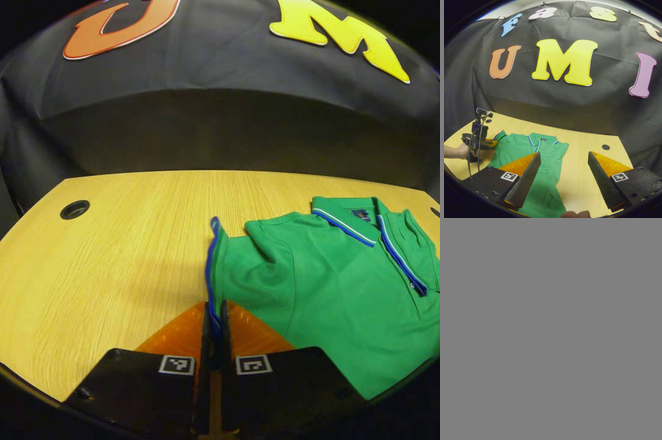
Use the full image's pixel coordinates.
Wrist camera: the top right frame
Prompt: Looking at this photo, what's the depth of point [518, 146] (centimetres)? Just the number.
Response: 44

